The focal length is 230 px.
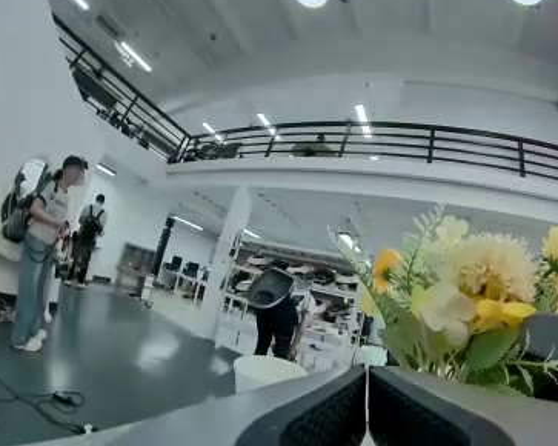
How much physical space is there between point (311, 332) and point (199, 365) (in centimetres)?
160.2

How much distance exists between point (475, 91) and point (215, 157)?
5.012 metres

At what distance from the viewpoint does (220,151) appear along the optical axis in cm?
491.2

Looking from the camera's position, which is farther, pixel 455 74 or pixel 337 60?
pixel 337 60

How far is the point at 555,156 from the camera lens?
1.729 metres

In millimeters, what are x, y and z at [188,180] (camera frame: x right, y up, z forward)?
(-1775, 823, 4739)

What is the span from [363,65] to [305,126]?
1.677 metres

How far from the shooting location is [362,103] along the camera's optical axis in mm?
5435

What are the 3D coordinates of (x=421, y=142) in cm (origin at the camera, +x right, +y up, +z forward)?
(196.6, 125.7, 287.8)

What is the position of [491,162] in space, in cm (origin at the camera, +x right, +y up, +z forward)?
(271.4, 95.0, 222.4)

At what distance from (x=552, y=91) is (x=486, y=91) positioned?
123.6cm

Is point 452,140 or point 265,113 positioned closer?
point 452,140

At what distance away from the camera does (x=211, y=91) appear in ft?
19.671

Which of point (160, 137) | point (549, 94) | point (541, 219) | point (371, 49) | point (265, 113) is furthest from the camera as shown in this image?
point (265, 113)

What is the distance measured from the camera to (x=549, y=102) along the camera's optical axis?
78.40 inches

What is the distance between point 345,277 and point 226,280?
1740 millimetres

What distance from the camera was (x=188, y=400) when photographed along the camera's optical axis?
162.7 centimetres

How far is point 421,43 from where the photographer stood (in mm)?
3327

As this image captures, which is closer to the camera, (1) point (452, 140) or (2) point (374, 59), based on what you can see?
(1) point (452, 140)

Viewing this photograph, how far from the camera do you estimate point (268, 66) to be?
511.3cm

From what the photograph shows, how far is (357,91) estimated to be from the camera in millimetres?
5219

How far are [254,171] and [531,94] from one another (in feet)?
15.983

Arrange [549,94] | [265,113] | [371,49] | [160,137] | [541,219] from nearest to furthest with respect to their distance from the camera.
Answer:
1. [541,219]
2. [549,94]
3. [371,49]
4. [160,137]
5. [265,113]
